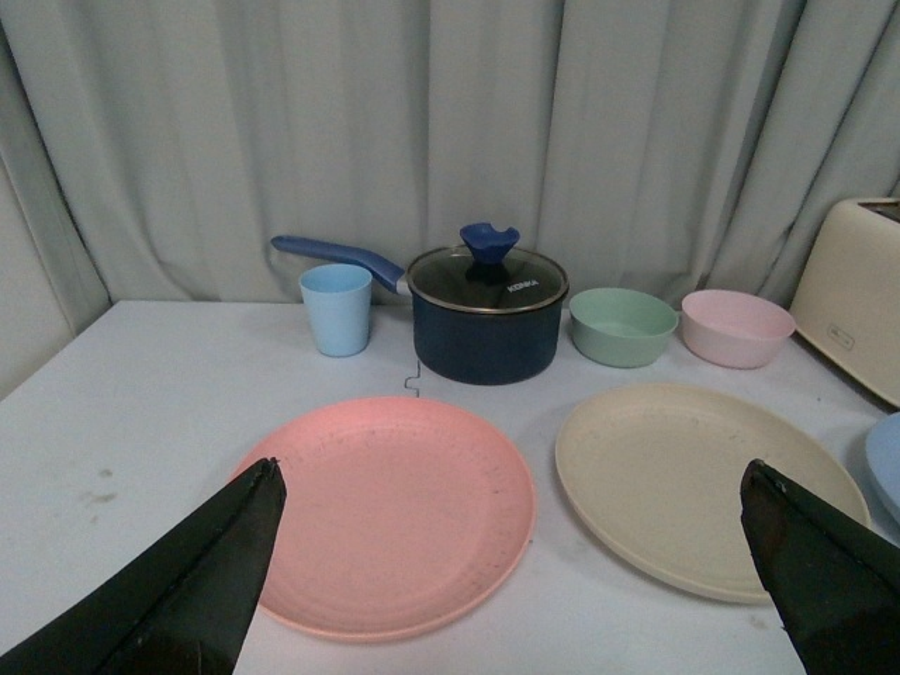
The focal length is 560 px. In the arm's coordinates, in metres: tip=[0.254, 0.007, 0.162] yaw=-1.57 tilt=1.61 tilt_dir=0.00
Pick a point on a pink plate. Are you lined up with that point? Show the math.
Pink plate: at (408, 521)
Where the gripper would land if lowered straight down: below the image
Offset right in the image ≈ -0.029 m
Offset up in the image ≈ 0.229 m
Image right, in the arm's axes = (cos(yaw), sin(yaw)) = (cos(-1.57), sin(-1.57)) = (0.001, -1.000)
Image up, in the arm's axes = (-sin(yaw), cos(yaw)) = (1.000, 0.001)
Move = offset right · image right + offset up · image up = -0.029 · (0.001, -1.000) + 0.229 · (1.000, 0.001) = (0.229, 0.029) m
Target = tip + move = (0.254, 0.007) + (0.229, 0.029) = (0.483, 0.036) m
Length of the move = √(0.229² + 0.029²) = 0.231 m
Lined up (within 0.02 m)? 0.231 ≥ 0.02, so no
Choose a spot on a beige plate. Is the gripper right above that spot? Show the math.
Beige plate: at (654, 457)
Where the gripper would land if lowered straight down: below the image
Offset right in the image ≈ 0.175 m
Offset up in the image ≈ 0.295 m
Image right, in the arm's axes = (cos(yaw), sin(yaw)) = (cos(-1.57), sin(-1.57)) = (0.001, -1.000)
Image up, in the arm's axes = (-sin(yaw), cos(yaw)) = (1.000, 0.001)
Move = offset right · image right + offset up · image up = 0.175 · (0.001, -1.000) + 0.295 · (1.000, 0.001) = (0.295, -0.175) m
Target = tip + move = (0.254, 0.007) + (0.295, -0.175) = (0.549, -0.168) m
Length of the move = √(0.295² + (-0.175)²) = 0.343 m
Lined up (within 0.02 m)? 0.343 ≥ 0.02, so no
